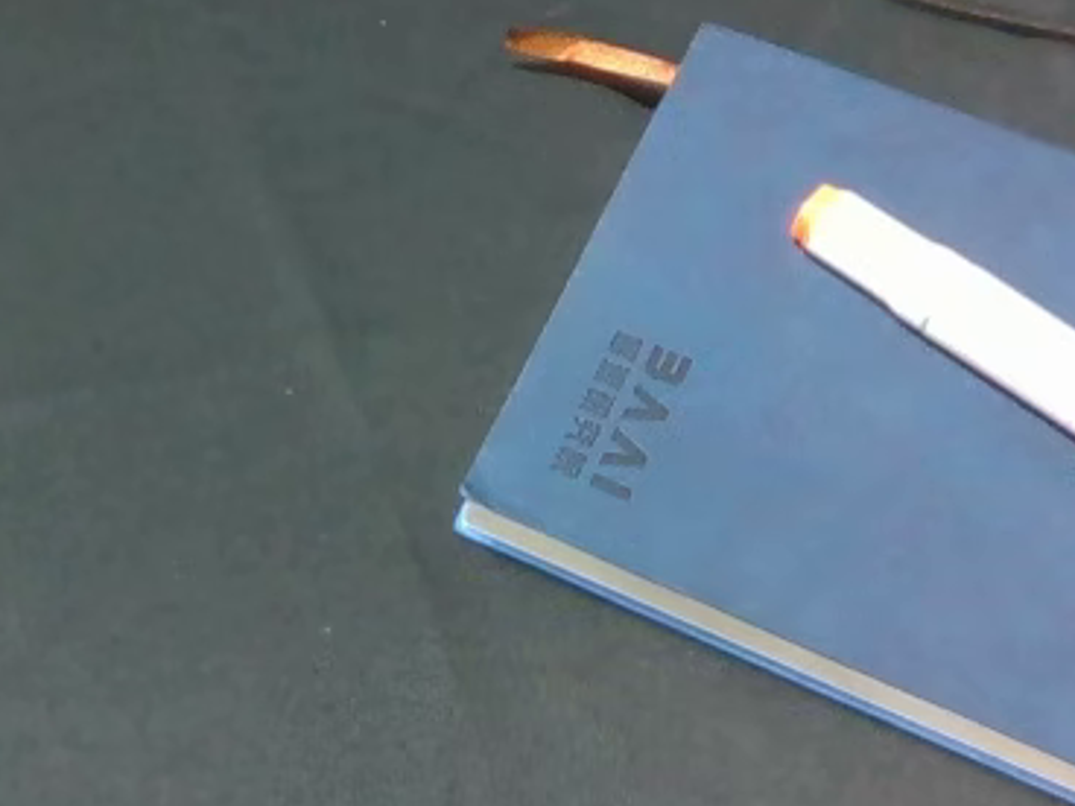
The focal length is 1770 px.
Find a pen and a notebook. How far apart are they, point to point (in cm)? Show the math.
Pen: pixel (950, 299), depth: about 38.9 cm
Notebook: pixel (728, 451), depth: about 38.2 cm
Gap across the image: about 6.0 cm
Depth gap = 38.9 - 38.2 = 0.7 cm
Distance = sqrt(gap across the image^2 + depth gap^2) = sqrt(6.0^2 + 0.7^2) = 6.0 cm
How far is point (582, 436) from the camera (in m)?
0.38
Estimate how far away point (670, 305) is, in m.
0.40
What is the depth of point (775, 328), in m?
0.40
